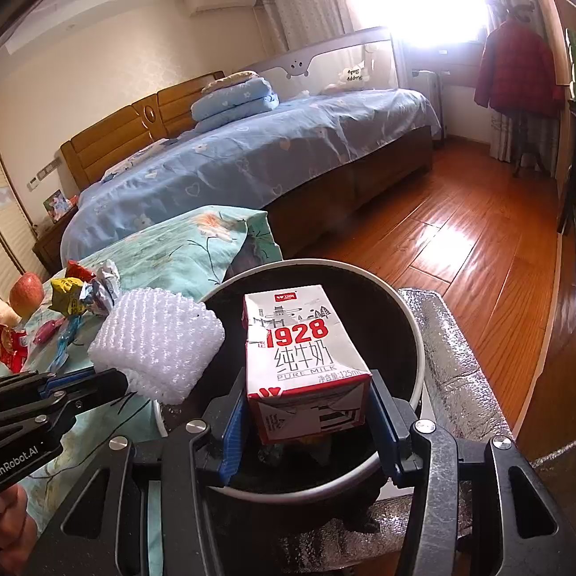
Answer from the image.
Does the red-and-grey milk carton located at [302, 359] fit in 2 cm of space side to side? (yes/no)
No.

